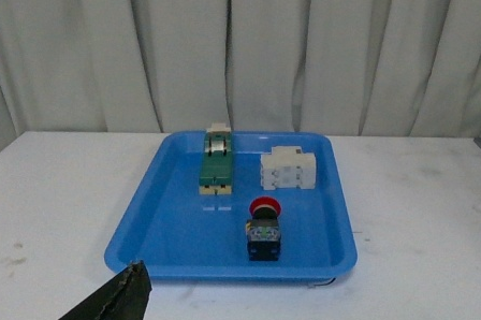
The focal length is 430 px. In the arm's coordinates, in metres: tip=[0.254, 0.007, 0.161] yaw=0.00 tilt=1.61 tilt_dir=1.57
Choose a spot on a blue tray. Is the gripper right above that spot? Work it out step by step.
Blue tray: pixel (187, 235)
Going straight down, the gripper lands: below the image
Offset right in the image ≈ -0.113 m
Offset up in the image ≈ 0.351 m
Image right, in the arm's axes = (cos(yaw), sin(yaw)) = (cos(0.00), sin(0.00)) = (1.000, 0.000)
Image up, in the arm's axes = (-sin(yaw), cos(yaw)) = (0.000, 1.000)
Move = offset right × image right + offset up × image up = -0.113 × (1.000, 0.000) + 0.351 × (0.000, 1.000) = (-0.113, 0.351) m
Goal = tip + move = (0.254, 0.007) + (-0.113, 0.351) = (0.141, 0.358) m
Length of the move = √((-0.113)² + 0.351²) = 0.369 m
Lined up (within 0.02 m)? 0.369 ≥ 0.02, so no
